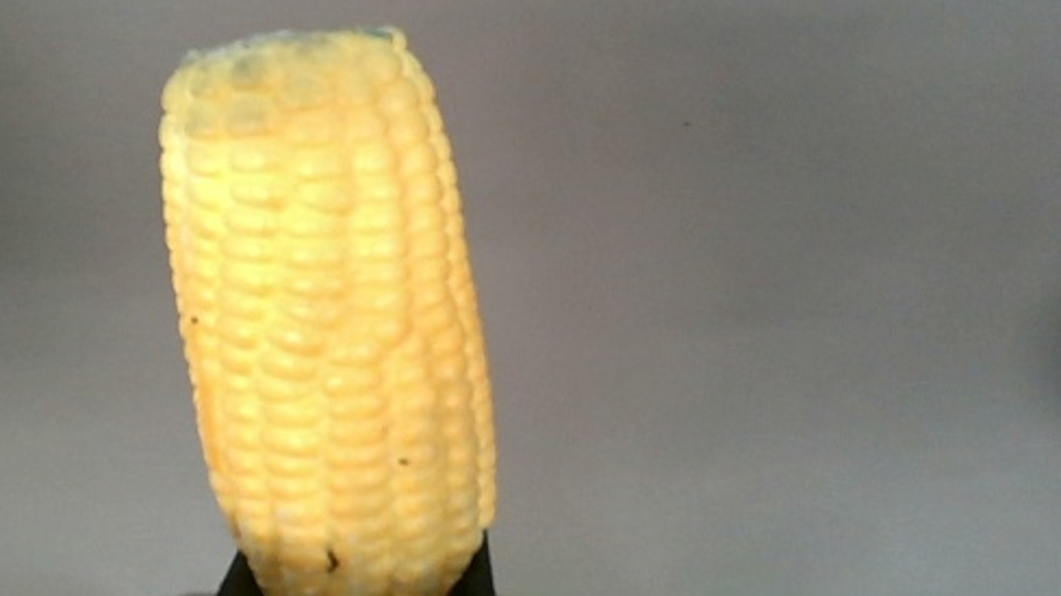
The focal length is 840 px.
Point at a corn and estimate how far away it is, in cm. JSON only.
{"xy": [324, 289], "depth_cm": 11.7}
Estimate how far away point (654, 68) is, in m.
0.45
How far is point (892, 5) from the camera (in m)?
0.44
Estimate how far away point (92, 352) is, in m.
0.52
